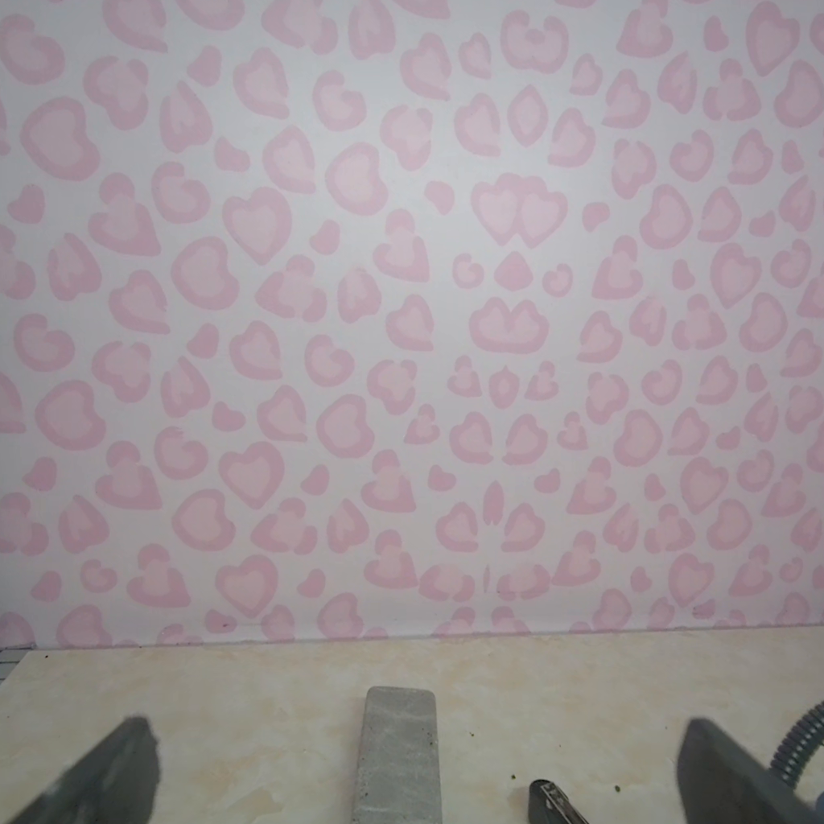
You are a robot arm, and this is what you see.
fingertips to the grey speckled block seen at (394, 784):
Left by 1.0 cm, down by 31.8 cm and forward by 19.7 cm
